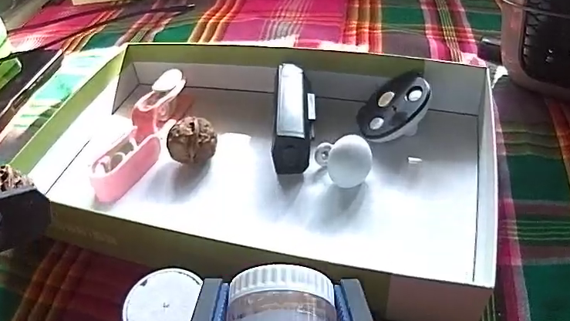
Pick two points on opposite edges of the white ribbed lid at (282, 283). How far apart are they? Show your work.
Actual span ≈ 2.4 cm
Edges: (231, 282), (332, 285)
Span in the image = √((332 − 231)² + (285 − 282)²) = 101 px
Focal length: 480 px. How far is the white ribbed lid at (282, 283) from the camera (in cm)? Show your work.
Depth = focal length × actual span / span in the image = 480 × 2.4 / 101 = 11.4 cm
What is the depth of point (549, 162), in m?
0.236
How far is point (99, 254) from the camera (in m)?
0.227
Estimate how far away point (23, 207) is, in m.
0.140
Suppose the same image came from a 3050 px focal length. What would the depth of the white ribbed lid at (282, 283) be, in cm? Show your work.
Depth = focal length × actual span / span in the image = 3050 × 2.4 / 101 = 72.5 cm
